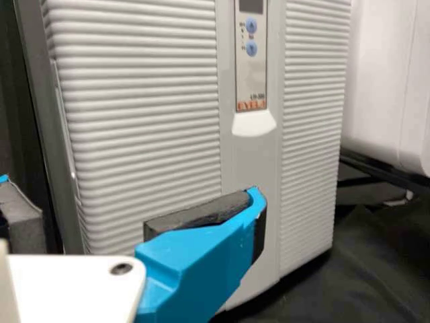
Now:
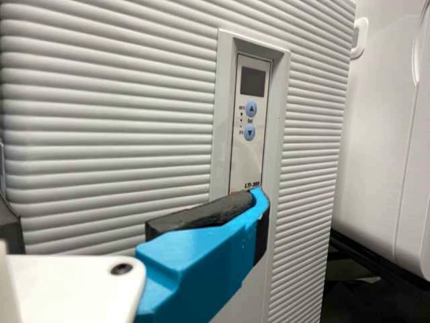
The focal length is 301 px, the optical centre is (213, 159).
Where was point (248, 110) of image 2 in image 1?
[249, 26]
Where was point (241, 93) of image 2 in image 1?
[240, 10]
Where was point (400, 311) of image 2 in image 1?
[419, 227]
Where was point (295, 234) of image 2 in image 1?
[302, 145]
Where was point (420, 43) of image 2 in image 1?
out of view
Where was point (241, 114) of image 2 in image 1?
[242, 30]
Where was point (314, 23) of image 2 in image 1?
out of view
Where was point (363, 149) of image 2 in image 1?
[371, 64]
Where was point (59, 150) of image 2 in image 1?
[93, 61]
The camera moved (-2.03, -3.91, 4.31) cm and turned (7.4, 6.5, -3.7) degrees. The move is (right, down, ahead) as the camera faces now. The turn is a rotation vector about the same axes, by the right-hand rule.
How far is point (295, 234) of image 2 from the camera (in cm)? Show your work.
Match in image 1: (302, 145)
Lens distortion: small
Without the rotation = (302, 145) rotated by (-7.4, -6.5, 3.7) degrees = (266, 188)
Parallax in y = 188 - 234 = -46 px
Pixels from centre = 188 - 159 = 29 px
Depth = (focal length · move down - pixels from centre · move ahead) / parallax = (301 · (-3.91) - 29 · 4.31) / (-46) = (-1176.91 - 124.99) / (-46) = -1301.9 / (-46) = 28.3 cm
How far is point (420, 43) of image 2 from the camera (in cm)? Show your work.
Match in image 1: out of view, so can't triangulate
Depth ≈ 27.2 cm
